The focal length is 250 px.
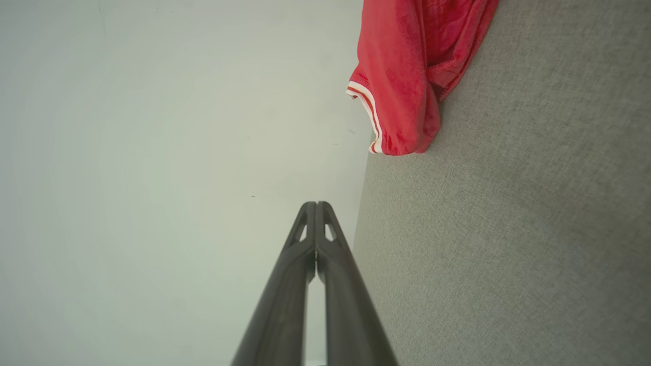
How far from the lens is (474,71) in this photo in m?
0.163

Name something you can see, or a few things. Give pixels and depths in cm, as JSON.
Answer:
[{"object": "garment", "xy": [401, 66], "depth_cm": 16.6}]

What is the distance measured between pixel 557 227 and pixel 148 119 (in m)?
0.644

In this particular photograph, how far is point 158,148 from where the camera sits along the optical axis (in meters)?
0.546

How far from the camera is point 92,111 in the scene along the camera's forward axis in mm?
499

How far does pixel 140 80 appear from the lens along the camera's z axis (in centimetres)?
47.9

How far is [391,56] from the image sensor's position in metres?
0.166

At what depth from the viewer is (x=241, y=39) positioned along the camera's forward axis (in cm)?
47.1

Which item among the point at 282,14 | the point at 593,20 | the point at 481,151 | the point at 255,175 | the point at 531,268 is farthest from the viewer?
the point at 255,175

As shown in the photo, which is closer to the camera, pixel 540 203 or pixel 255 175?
pixel 540 203

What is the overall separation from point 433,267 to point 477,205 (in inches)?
2.87

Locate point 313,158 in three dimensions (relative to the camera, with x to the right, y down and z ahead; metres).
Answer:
(-0.024, -0.059, 0.597)

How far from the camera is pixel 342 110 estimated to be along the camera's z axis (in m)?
0.546

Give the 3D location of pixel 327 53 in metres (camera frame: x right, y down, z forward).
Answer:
(0.008, -0.255, 0.489)

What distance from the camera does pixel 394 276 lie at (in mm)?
281

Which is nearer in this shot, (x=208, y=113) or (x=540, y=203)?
(x=540, y=203)

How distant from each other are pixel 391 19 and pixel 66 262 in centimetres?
100.6

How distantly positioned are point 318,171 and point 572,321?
20.84 inches
